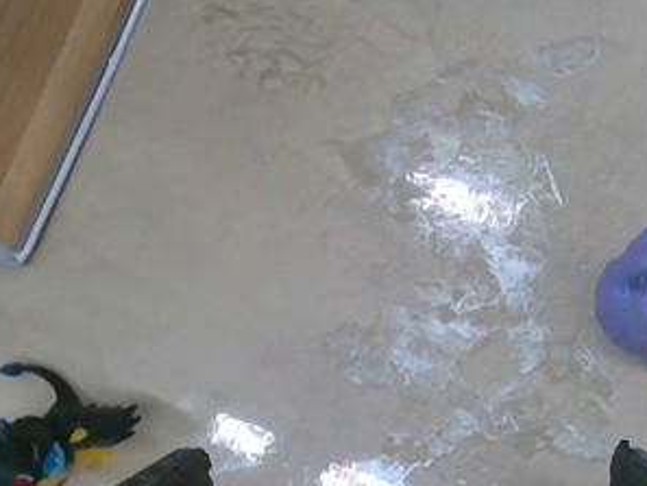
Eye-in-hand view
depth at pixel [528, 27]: 0.36 m
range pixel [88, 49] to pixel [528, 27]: 0.21 m
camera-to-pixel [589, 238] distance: 0.34 m
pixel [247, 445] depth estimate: 0.39 m
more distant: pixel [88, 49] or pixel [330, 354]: pixel [88, 49]
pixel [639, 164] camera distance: 0.33 m
